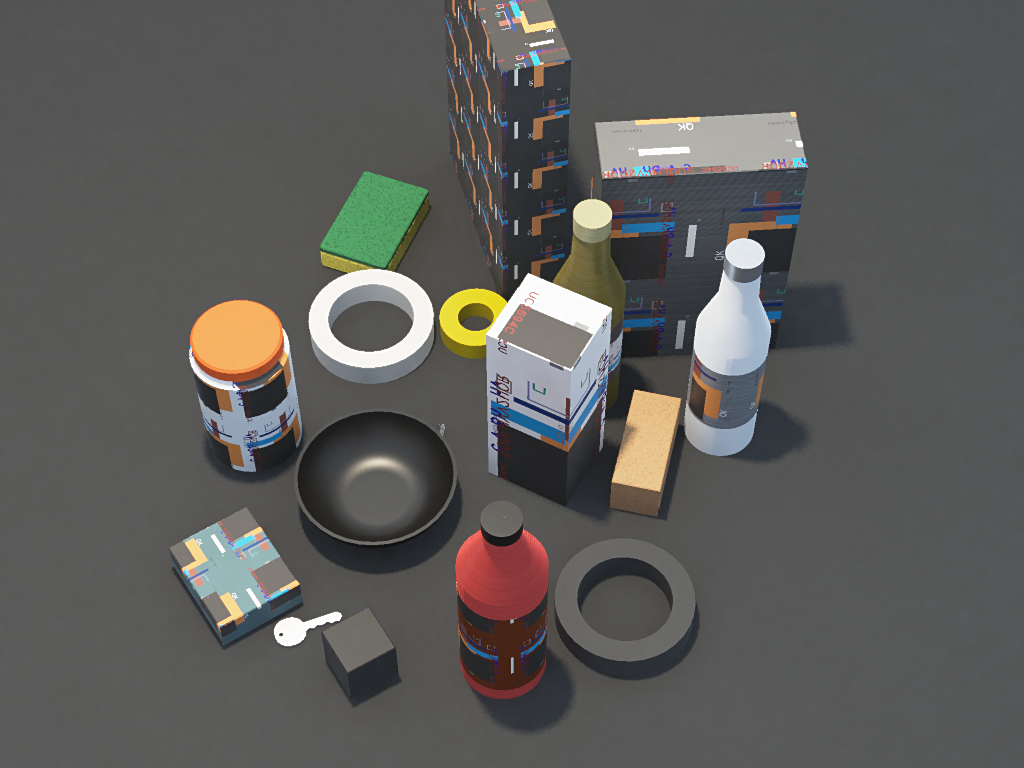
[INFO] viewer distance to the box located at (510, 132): 1.53 metres
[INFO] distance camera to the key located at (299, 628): 1.52 metres
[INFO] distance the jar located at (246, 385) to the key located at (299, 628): 0.20 metres
